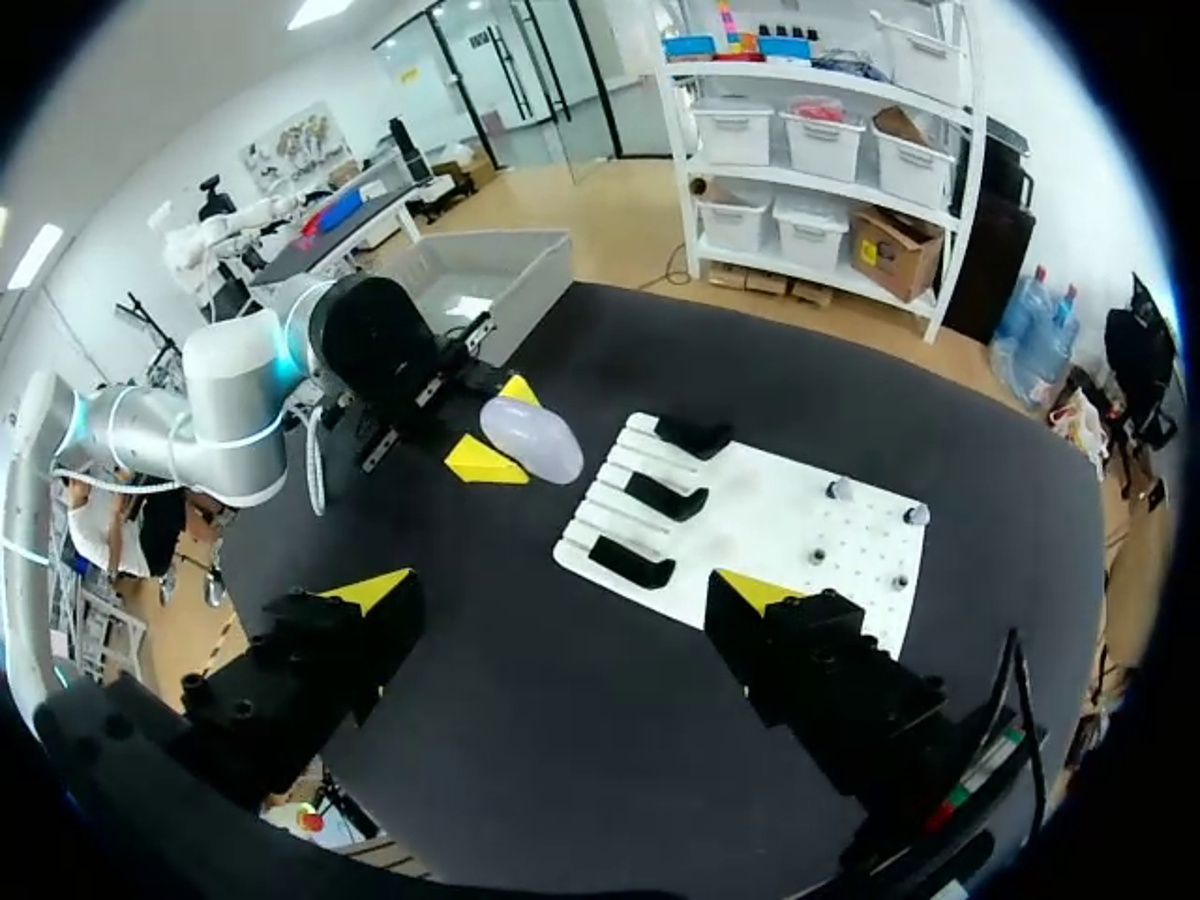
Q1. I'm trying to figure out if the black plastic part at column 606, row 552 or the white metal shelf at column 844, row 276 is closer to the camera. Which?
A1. Of the two, the black plastic part at column 606, row 552 and the white metal shelf at column 844, row 276, the one nearest the camera is the black plastic part.

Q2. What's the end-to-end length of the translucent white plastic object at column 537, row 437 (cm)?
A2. The real-world length of the translucent white plastic object at column 537, row 437 comes to approximately 5.5 cm.

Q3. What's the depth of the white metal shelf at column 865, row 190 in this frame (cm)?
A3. The white metal shelf at column 865, row 190 lies at roughly 87.9 cm from the camera.

